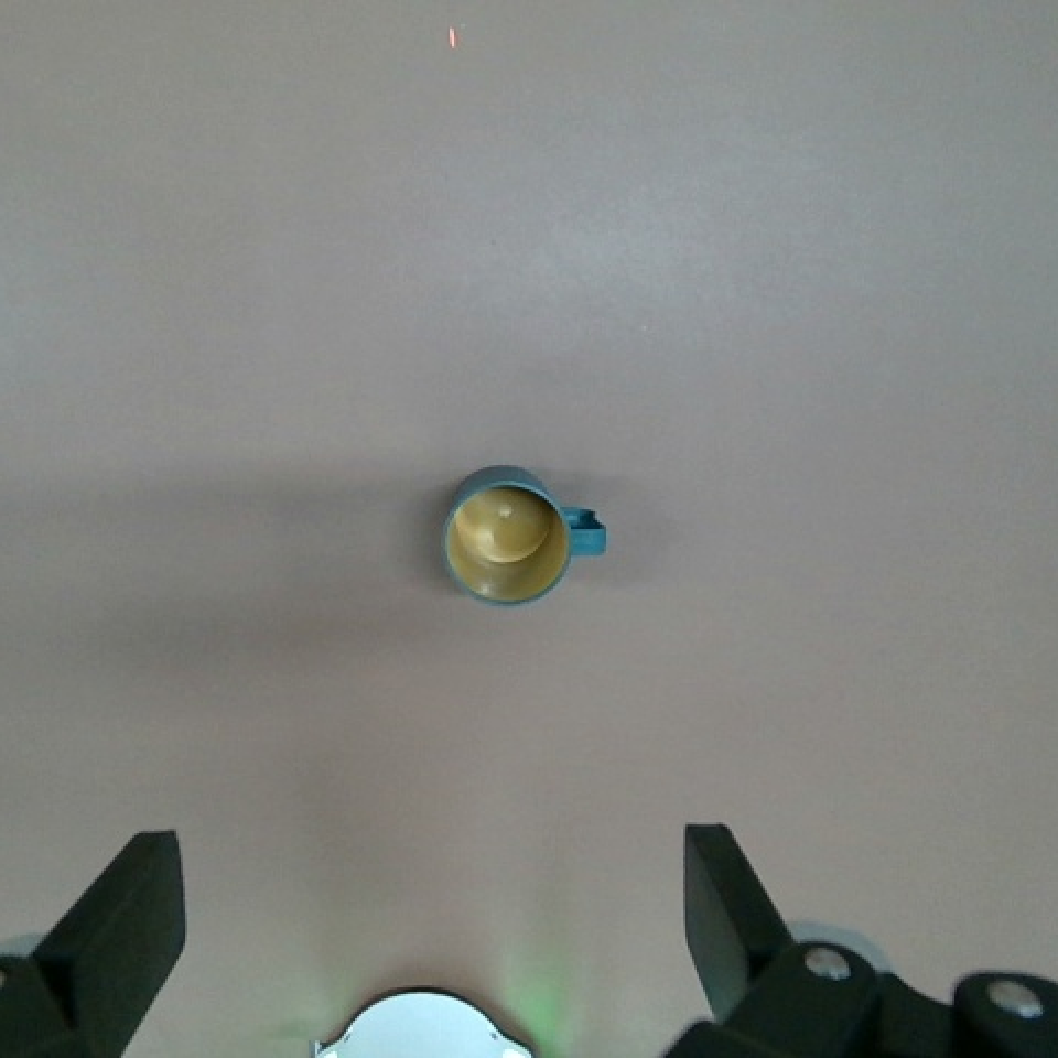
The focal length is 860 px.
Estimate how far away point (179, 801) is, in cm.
69.3
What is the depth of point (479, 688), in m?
0.668
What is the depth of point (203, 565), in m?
0.648
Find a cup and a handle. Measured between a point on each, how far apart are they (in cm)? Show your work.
Cup: pixel (512, 541), depth: about 63.9 cm
Handle: pixel (585, 530), depth: about 59.1 cm
Gap in the image plane: about 5.0 cm
Depth gap = 63.9 - 59.1 = 4.8 cm
Total distance = sqrt(gap in the image plane^2 + depth gap^2) = sqrt(5.0^2 + 4.8^2) = 6.9 cm
